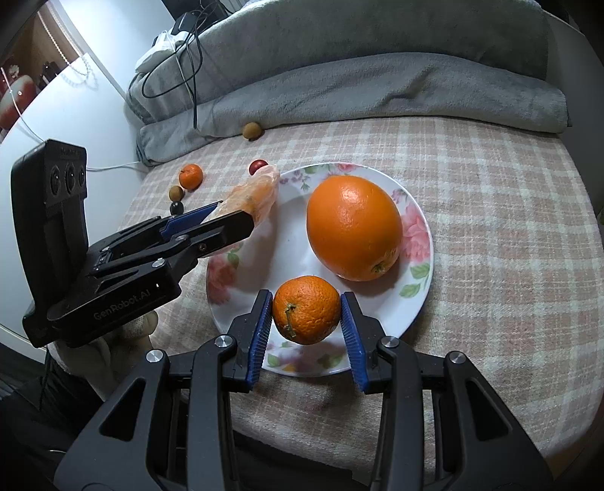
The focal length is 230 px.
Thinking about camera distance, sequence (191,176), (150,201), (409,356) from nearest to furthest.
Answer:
(409,356) < (191,176) < (150,201)

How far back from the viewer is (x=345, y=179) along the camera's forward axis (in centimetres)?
14.7

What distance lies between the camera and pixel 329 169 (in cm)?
20.9

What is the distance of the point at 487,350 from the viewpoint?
0.111 meters

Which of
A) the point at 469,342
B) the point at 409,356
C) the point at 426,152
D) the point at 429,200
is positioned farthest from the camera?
the point at 426,152

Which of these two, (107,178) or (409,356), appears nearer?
(409,356)

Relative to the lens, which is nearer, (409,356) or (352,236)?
(409,356)

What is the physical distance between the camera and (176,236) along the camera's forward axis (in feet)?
0.394

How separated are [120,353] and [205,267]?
144 millimetres

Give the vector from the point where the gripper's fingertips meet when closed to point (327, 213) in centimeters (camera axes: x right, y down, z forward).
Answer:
(1.3, -5.1, 0.9)

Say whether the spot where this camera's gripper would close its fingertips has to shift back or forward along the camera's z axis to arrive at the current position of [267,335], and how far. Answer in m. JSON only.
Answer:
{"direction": "back", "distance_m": 0.030}

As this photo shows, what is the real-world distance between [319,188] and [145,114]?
545 millimetres

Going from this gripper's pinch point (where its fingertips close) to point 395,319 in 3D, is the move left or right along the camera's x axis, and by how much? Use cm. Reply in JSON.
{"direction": "right", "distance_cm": 5.4}

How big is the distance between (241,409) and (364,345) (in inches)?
5.73

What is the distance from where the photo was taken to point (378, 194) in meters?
0.135

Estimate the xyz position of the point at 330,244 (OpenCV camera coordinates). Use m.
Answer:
(0.016, 0.004, 0.136)

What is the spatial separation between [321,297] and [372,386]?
0.174 feet

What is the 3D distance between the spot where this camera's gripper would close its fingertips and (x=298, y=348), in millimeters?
38

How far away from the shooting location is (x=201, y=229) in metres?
0.130

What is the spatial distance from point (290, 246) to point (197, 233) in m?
0.096

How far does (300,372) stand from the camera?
0.403 ft

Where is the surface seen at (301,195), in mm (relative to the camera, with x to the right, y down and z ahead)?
(-2, -41, 218)

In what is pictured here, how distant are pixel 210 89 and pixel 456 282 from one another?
1.544 feet

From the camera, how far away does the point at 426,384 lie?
61 millimetres

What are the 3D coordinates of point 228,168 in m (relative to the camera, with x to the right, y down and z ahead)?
(-0.112, -0.105, 0.326)

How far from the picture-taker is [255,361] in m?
0.073
